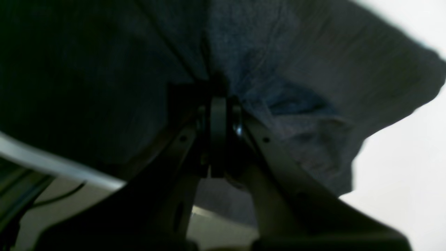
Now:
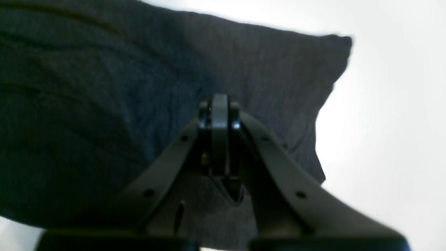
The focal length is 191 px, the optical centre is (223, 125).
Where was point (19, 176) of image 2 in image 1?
[109, 35]
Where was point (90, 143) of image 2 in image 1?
[209, 14]
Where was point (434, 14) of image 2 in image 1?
out of view
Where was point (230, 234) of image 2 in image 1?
[319, 168]
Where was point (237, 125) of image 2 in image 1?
on the gripper
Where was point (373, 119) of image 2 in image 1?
out of view
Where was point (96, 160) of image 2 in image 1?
[210, 41]
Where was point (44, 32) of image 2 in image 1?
out of view
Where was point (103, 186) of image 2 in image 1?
[209, 77]
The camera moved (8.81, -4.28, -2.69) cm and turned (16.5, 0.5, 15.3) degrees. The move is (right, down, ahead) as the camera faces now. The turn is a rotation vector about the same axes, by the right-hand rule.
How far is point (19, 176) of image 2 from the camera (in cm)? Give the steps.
In image 1: (109, 35)
Lens distortion: small
With the camera's turn undone = (109, 35) rotated by (-16.5, -0.5, -15.3) degrees = (103, 125)
Disparity in x = 103 - 19 = 84 px
Pixels from centre = 103 - 223 = -120 px
Depth = (focal length × move right - pixels from centre × move ahead) / disparity = (191 × 8.81 - (-120) × (-2.69)) / 84 = (1682.71 - 322.8) / 84 = 1359.91 / 84 = 16.2 cm
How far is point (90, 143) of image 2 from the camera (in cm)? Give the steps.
In image 1: (209, 14)
Lens distortion: small
With the camera's turn undone = (209, 14) rotated by (-16.5, -0.5, -15.3) degrees = (190, 85)
Disparity in x = 190 - 90 = 100 px
Pixels from centre = 190 - 223 = -33 px
Depth = (focal length × move right - pixels from centre × move ahead) / disparity = (191 × 8.81 - (-33) × (-2.69)) / 100 = (1682.71 - 88.77) / 100 = 1593.94 / 100 = 15.9 cm
